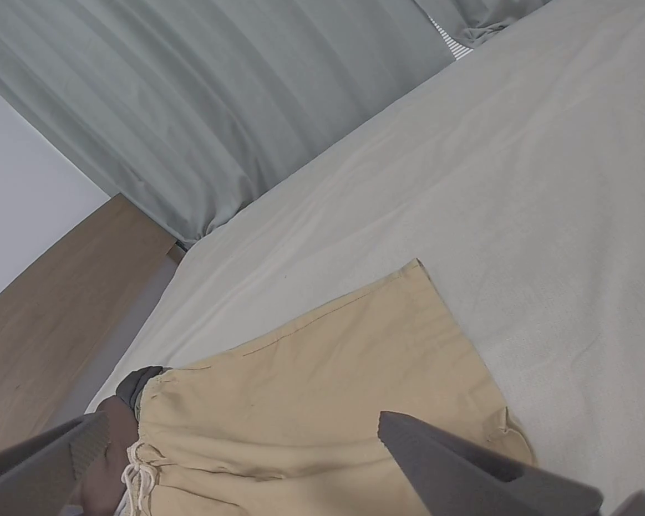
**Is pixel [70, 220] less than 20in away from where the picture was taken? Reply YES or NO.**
NO

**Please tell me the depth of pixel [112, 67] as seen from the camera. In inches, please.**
33.3

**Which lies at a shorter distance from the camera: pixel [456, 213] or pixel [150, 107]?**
pixel [456, 213]

